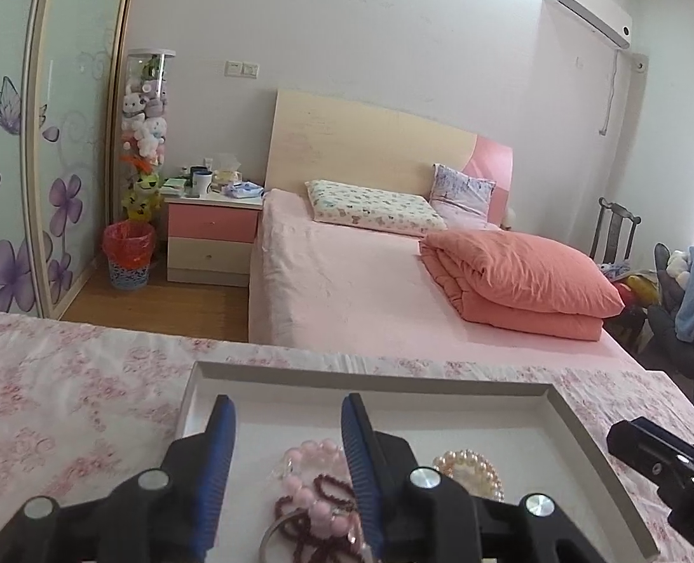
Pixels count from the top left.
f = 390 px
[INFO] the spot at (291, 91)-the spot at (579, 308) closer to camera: spot at (579, 308)
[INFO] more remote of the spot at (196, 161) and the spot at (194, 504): spot at (196, 161)
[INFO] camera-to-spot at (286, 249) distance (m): 1.4
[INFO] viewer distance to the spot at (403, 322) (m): 1.1
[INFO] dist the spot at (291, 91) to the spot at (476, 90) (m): 1.1
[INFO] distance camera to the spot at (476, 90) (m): 2.1
